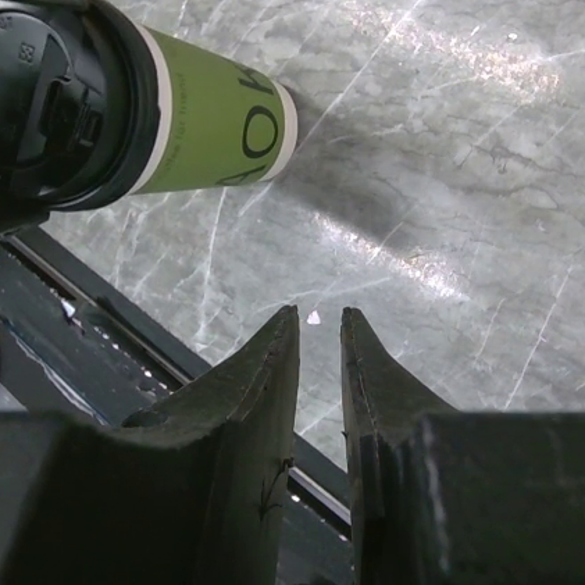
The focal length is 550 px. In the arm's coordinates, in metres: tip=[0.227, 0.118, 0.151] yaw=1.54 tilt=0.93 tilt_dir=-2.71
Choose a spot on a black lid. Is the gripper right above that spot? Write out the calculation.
Black lid: pixel (49, 121)
Spot straight below the gripper: (479, 268)
Offset right in the picture ≈ -0.121 m
Offset up in the picture ≈ 0.062 m
Picture right, in the arm's axes = (cos(yaw), sin(yaw)) = (cos(1.54), sin(1.54)) = (0.031, 1.000)
Picture up, in the arm's axes = (-sin(yaw), cos(yaw)) = (-1.000, 0.031)
Move = offset right * picture right + offset up * picture up = -0.121 * (0.031, 1.000) + 0.062 * (-1.000, 0.031) = (-0.066, -0.119) m
New position = tip + move = (0.227, 0.118) + (-0.066, -0.119) = (0.161, -0.001) m
Length of the move = sqrt((-0.066)^2 + (-0.119)^2) = 0.136 m
Lined up (within 0.02 m)? 0.136 >= 0.02, so no
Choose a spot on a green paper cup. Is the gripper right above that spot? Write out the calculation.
Green paper cup: pixel (74, 110)
Spot straight below the gripper: (479, 268)
Offset right in the picture ≈ -0.108 m
Offset up in the picture ≈ 0.066 m
Picture right, in the arm's axes = (cos(yaw), sin(yaw)) = (cos(1.54), sin(1.54)) = (0.031, 1.000)
Picture up, in the arm's axes = (-sin(yaw), cos(yaw)) = (-1.000, 0.031)
Move = offset right * picture right + offset up * picture up = -0.108 * (0.031, 1.000) + 0.066 * (-1.000, 0.031) = (-0.069, -0.106) m
New position = tip + move = (0.227, 0.118) + (-0.069, -0.106) = (0.158, 0.012) m
Length of the move = sqrt((-0.069)^2 + (-0.106)^2) = 0.126 m
Lined up (within 0.02 m)? 0.126 >= 0.02, so no
